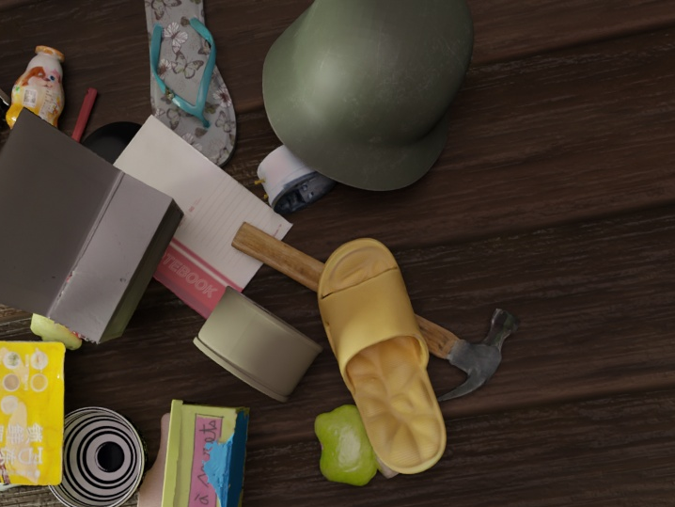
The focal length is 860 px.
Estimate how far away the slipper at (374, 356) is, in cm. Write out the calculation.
Opposite edges: (343, 243), (424, 471)
True span across the view ≈ 25.9 cm
Span in pixels = √((424 − 343)² + (471 − 243)²) = 242 px
Distance = focal length × true span / span in pixels = 860 × 25.9 / 242 = 92.0 cm
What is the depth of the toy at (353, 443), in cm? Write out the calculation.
Opposite edges: (321, 413), (364, 485)
True span across the view ≈ 9.5 cm
Span in pixels = √((364 − 321)² + (485 − 413)²) = 84 px
Distance = focal length × true span / span in pixels = 860 × 9.5 / 84 = 97.3 cm
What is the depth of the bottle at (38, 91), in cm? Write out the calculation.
Opposite edges: (47, 46), (47, 122)
True span across the view ≈ 9.3 cm
Span in pixels = 122 − 46 = 76 px
Distance = focal length × true span / span in pixels = 860 × 9.3 / 76 = 105.2 cm
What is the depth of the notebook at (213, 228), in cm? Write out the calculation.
Opposite edges: (113, 163), (255, 273)
True span across the view ≈ 21.1 cm
Span in pixels = √((255 − 113)² + (273 − 163)²) = 180 px
Distance = focal length × true span / span in pixels = 860 × 21.1 / 180 = 100.8 cm
